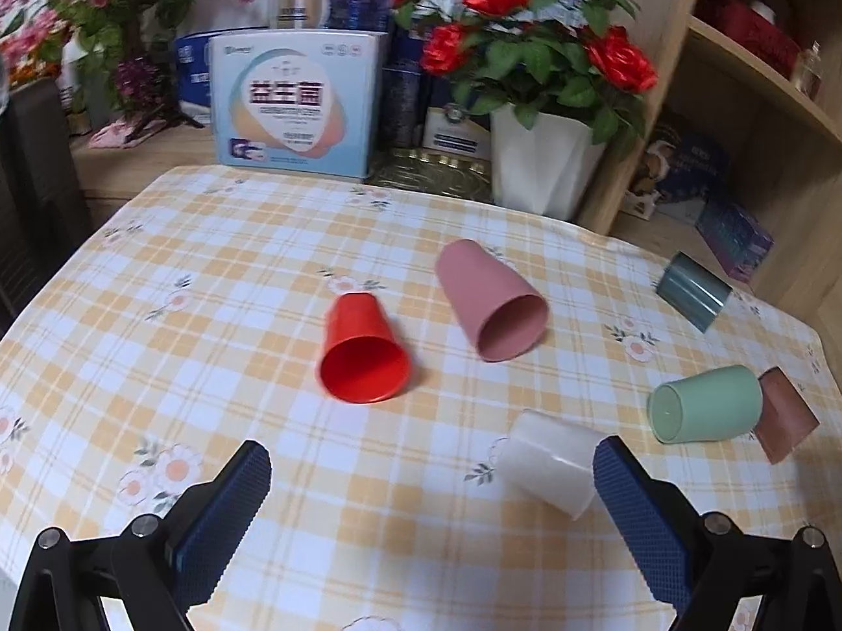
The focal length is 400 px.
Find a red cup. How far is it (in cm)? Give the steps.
Position in the image: (365, 365)
Opposite edges: (331, 308), (381, 400)
Size in the image = √((381 − 331)² + (400 − 308)²) = 105 px
Physical size ≈ 8.0 cm
Distance from the camera = focal length × physical size / size in the image = 400 × 8.0 / 105 = 30.5 cm
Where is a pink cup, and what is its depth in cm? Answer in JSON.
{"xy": [484, 297], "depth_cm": 31.4}
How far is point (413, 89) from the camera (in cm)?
61.7
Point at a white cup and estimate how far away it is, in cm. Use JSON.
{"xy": [545, 456], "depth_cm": 23.9}
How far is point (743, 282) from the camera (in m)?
0.629
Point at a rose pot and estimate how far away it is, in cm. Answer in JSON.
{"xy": [545, 166], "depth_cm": 47.8}
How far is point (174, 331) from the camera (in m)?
0.310
